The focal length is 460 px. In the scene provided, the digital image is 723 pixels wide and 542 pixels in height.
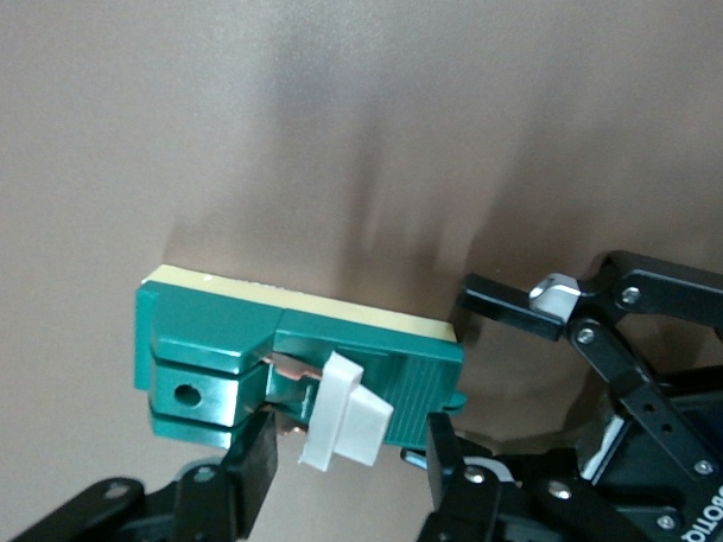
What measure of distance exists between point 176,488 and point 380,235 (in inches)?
4.10

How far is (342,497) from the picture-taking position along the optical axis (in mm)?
221

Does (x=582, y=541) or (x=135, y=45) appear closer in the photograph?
(x=582, y=541)

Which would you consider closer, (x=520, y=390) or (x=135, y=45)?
(x=135, y=45)

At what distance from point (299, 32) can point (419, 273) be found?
9.3 cm

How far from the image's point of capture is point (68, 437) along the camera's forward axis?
213mm

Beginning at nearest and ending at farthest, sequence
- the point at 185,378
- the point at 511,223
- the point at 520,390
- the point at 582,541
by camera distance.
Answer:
the point at 582,541 < the point at 185,378 < the point at 511,223 < the point at 520,390

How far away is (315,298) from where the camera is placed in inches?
7.03

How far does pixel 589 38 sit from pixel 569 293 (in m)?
0.08

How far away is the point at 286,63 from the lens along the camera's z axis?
0.15 m

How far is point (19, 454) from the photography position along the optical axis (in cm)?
21.8

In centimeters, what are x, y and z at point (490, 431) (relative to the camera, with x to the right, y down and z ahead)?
(5.8, 7.2, 20.3)

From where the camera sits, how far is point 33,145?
166mm

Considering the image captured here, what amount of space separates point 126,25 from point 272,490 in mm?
202

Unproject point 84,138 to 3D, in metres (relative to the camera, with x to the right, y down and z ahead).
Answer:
(-0.098, -0.047, 0.164)

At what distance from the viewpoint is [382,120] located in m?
0.16

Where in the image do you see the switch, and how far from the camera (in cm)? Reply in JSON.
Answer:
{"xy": [380, 359], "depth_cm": 15.9}

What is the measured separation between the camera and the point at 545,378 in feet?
0.63
